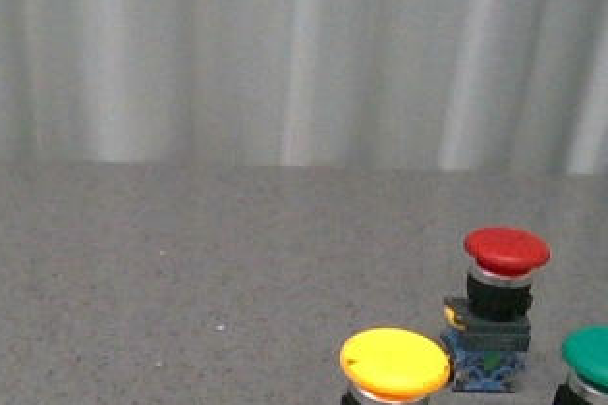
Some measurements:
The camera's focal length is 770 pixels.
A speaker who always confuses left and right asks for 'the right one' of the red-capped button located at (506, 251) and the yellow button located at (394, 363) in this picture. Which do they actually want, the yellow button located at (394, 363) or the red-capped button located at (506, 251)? The yellow button
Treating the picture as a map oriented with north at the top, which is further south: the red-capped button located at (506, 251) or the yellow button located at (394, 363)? The yellow button
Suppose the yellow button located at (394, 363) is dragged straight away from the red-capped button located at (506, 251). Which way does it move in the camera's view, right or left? Left
